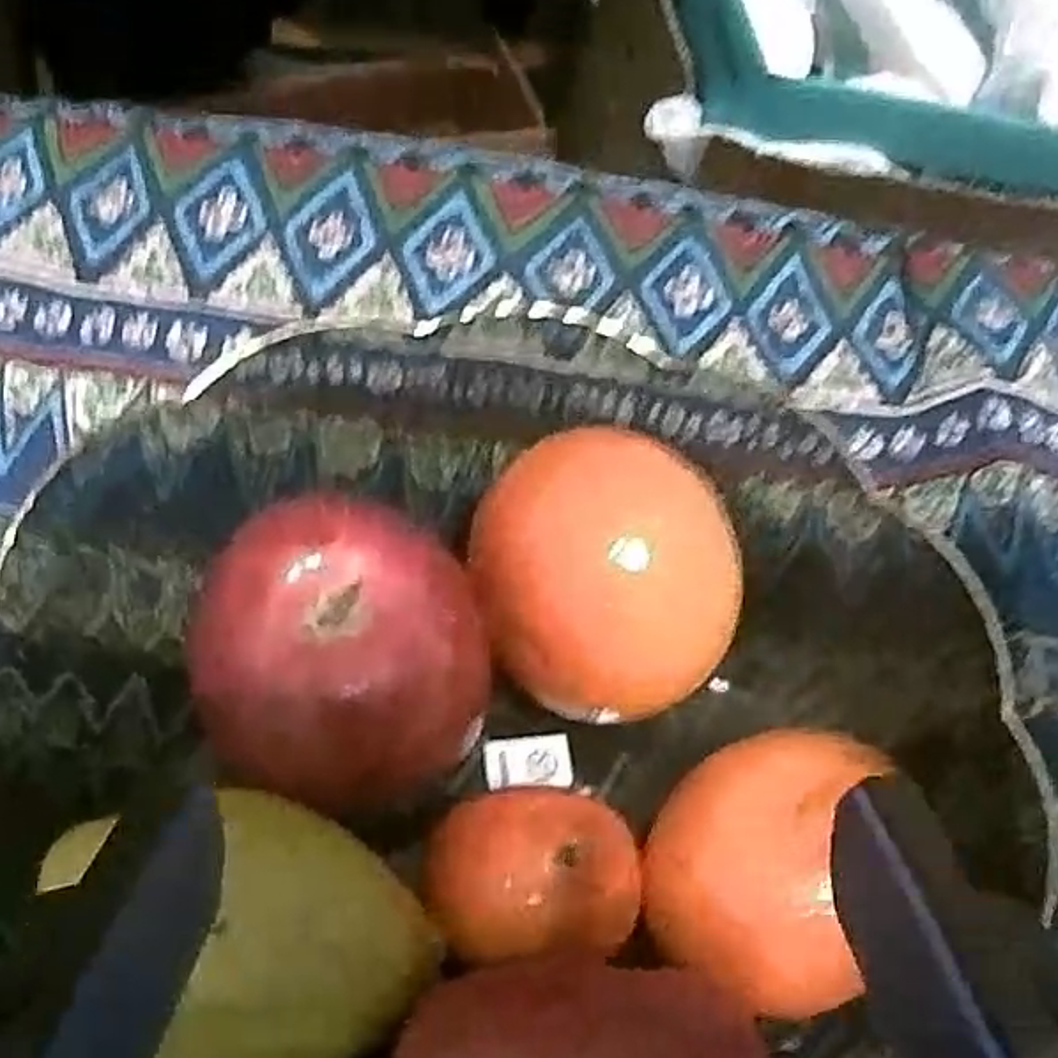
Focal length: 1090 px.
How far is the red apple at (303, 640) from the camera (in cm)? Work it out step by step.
Actual span ≈ 6.4 cm
Edge pixels: (196, 601), (485, 707)
Span in the image = √((485 - 196)² + (707 - 601)²) = 308 px
Distance = focal length × actual span / span in the image = 1090 × 6.4 / 308 = 22.6 cm
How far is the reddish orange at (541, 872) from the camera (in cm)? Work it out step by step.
Actual span ≈ 4.5 cm
Edge pixels: (422, 880), (640, 867)
Span in the image = √((640 - 422)² + (880 - 867)²) = 218 px
Distance = focal length × actual span / span in the image = 1090 × 4.5 / 218 = 22.5 cm
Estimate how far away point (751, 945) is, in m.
0.202
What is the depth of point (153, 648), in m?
0.267
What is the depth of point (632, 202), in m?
0.336
